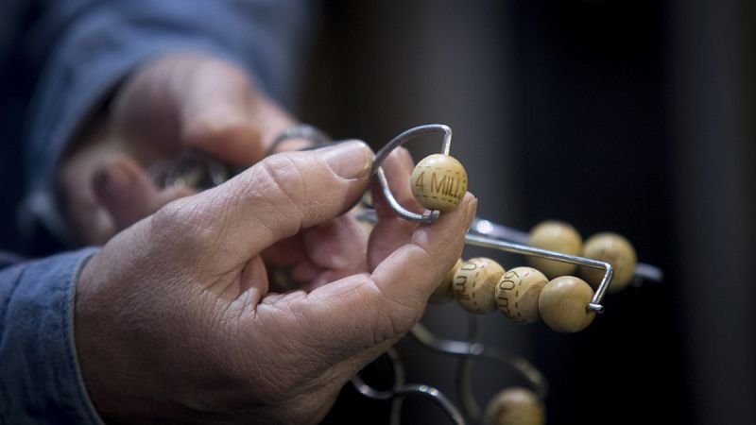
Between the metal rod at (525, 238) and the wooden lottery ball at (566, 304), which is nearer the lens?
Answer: The wooden lottery ball
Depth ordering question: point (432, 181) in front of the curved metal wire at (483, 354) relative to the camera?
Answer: Yep
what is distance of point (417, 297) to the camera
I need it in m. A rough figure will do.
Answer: About 0.35 meters
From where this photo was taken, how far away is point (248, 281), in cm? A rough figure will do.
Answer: About 36 centimeters
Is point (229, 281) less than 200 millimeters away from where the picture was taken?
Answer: Nope
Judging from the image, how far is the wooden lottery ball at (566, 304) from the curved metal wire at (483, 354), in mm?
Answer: About 80 millimeters
